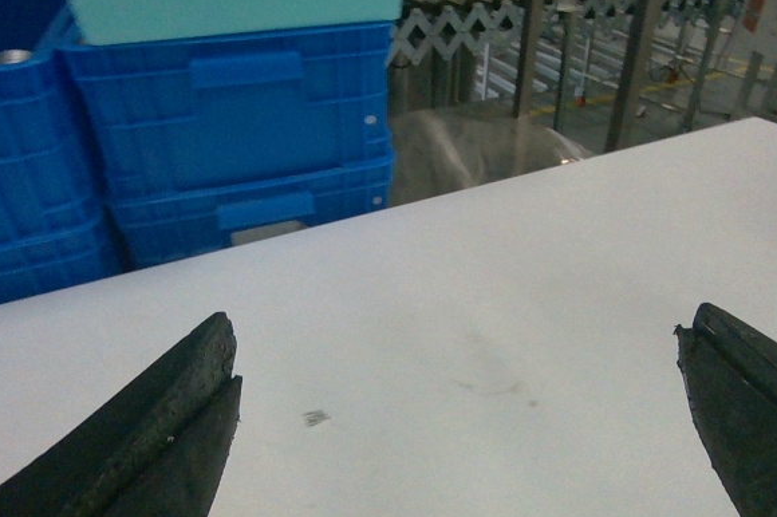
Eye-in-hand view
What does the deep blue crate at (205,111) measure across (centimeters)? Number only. 15.4
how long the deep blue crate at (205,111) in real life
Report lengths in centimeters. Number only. 29.7
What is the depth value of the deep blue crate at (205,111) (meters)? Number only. 0.537
